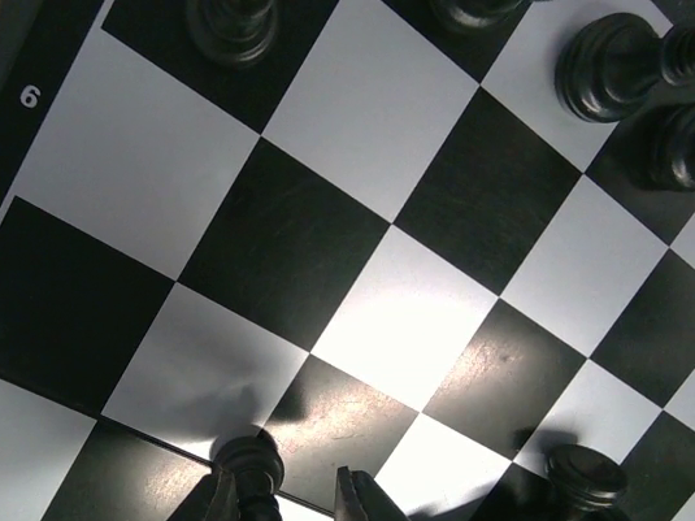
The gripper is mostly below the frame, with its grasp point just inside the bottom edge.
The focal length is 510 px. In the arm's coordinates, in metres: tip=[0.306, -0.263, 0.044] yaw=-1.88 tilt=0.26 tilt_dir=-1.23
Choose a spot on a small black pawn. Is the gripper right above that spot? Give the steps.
Small black pawn: pixel (234, 31)
Where the gripper would land: (278, 475)
Error right in the image ≈ -0.006 m
Error up in the image ≈ 0.082 m
Image right, in the arm's axes = (cos(yaw), sin(yaw)) = (cos(-1.88), sin(-1.88)) = (-0.304, -0.953)
Image up, in the arm's axes = (-sin(yaw), cos(yaw)) = (0.953, -0.304)
Move = error right × image right + error up × image up = -0.006 × (-0.304, -0.953) + 0.082 × (0.953, -0.304) = (0.080, -0.019) m
Goal = tip + move = (0.306, -0.263) + (0.080, -0.019) = (0.386, -0.282) m
Distance to move = √(0.080² + (-0.019)²) = 0.082 m
Lined up (within 0.02 m)? 0.082 ≥ 0.02, so no
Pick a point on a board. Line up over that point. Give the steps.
Board: pixel (355, 246)
Where the gripper would land: (278, 475)
Error right in the image ≈ 0.018 m
Error up in the image ≈ 0.045 m
Image right, in the arm's axes = (cos(yaw), sin(yaw)) = (cos(-1.88), sin(-1.88)) = (-0.304, -0.953)
Image up, in the arm's axes = (-sin(yaw), cos(yaw)) = (0.953, -0.304)
Move = error right × image right + error up × image up = 0.018 × (-0.304, -0.953) + 0.045 × (0.953, -0.304) = (0.037, -0.031) m
Goal = tip + move = (0.306, -0.263) + (0.037, -0.031) = (0.343, -0.294) m
Distance to move = √(0.037² + (-0.031)²) = 0.048 m
Lined up already (within 0.02 m)? 0.048 ≥ 0.02, so no
